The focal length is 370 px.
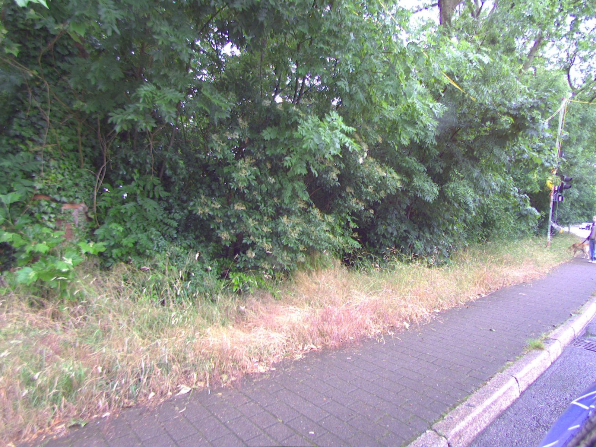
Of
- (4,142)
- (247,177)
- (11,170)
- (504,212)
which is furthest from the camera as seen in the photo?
(504,212)

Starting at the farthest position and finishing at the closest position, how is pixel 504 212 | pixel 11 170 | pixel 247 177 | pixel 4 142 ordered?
pixel 504 212
pixel 247 177
pixel 4 142
pixel 11 170

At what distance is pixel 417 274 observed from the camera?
6.16 m

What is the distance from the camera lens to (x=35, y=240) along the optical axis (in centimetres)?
334

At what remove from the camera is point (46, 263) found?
3363 mm

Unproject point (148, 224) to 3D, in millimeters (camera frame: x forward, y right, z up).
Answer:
(4439, -1819, -14)

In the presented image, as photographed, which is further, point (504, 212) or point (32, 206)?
point (504, 212)

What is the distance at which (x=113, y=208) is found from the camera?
4140 millimetres

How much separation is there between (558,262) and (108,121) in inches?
509

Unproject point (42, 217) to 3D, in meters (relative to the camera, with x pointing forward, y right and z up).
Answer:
(3.76, -2.66, 0.06)

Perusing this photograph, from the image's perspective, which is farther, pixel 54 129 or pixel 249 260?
pixel 249 260

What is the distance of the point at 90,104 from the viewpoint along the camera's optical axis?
3.64 m

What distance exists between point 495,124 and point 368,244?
135 inches

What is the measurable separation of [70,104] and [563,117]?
668 inches

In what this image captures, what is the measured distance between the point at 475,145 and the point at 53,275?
25.0ft

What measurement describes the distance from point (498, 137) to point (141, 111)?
21.5ft

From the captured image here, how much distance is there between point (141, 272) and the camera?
160 inches

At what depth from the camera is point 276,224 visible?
4928 mm

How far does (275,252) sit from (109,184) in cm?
219

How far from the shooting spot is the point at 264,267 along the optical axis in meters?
5.83

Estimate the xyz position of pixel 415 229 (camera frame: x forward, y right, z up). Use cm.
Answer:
(868, 272, -13)

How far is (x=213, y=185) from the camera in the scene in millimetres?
4745

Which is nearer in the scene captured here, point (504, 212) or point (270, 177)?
point (270, 177)
